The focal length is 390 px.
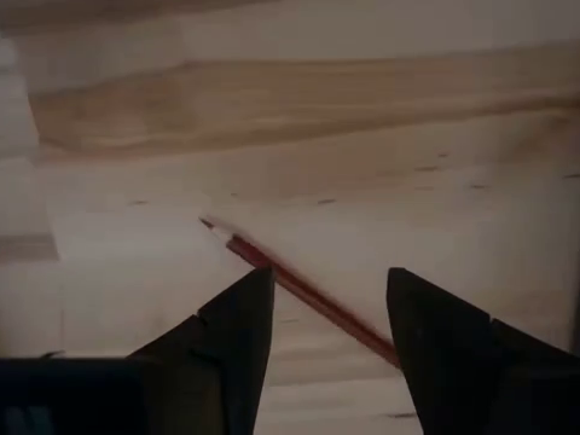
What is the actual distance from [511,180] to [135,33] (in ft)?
0.514

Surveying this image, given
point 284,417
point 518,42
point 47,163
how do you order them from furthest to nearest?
point 284,417
point 47,163
point 518,42

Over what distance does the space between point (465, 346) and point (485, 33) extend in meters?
0.123

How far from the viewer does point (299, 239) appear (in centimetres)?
16.6

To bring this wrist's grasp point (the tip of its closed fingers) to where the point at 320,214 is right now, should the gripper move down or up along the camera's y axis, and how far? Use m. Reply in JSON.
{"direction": "up", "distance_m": 0.021}

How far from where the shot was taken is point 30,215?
0.172 m

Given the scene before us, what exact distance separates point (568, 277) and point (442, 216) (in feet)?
0.200

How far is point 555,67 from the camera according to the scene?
0.462 feet

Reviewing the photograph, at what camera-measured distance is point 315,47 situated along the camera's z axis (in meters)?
0.146

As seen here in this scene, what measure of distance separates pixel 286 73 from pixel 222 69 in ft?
0.081

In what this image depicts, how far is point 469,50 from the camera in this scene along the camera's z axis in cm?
14.2

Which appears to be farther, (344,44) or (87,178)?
(87,178)

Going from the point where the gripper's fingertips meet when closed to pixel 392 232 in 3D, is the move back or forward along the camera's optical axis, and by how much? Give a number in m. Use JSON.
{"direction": "forward", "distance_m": 0.053}

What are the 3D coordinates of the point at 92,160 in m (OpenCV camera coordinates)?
(-0.082, -0.024, 0.164)

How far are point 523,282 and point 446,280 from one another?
0.033 metres

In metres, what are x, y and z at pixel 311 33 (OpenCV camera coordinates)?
(0.008, -0.068, 0.145)

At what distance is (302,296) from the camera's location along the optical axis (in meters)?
0.172

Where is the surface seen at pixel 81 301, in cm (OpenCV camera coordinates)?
(-9.6, 3.9, 18.1)

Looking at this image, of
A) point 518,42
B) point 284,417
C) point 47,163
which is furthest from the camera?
point 284,417

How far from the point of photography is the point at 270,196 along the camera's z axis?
0.162 meters

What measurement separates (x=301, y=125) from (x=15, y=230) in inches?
5.28

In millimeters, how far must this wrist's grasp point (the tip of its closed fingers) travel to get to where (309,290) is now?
63

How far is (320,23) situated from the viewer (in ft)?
0.472

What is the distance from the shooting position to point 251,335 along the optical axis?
0.076m

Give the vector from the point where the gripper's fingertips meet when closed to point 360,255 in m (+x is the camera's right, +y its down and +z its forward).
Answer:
(0.017, -0.004, 0.056)

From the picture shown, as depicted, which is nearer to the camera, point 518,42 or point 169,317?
point 518,42
